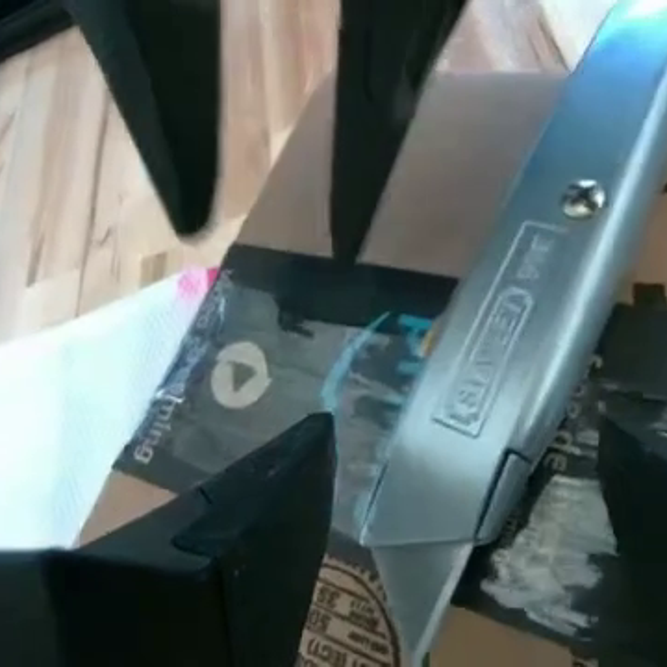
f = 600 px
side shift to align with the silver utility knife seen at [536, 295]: right 0.6 inches
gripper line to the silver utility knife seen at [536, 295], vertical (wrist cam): up 0.8 inches
